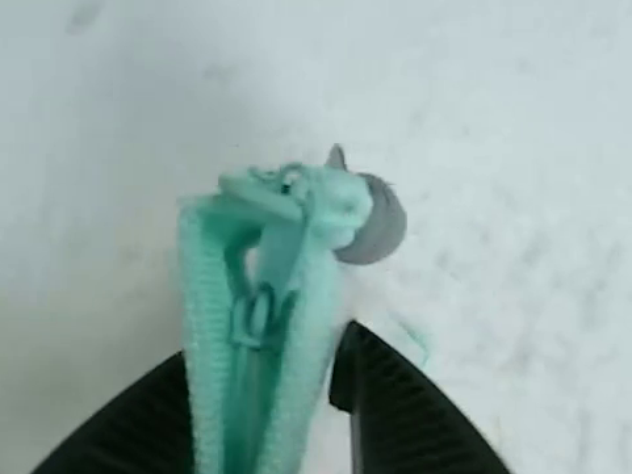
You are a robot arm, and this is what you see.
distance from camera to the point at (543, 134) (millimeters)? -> 307 mm
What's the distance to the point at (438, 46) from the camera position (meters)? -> 0.319 m
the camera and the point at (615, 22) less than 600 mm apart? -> yes
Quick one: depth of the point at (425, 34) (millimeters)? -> 320 mm
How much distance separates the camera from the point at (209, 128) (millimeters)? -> 329 mm
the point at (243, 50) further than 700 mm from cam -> no
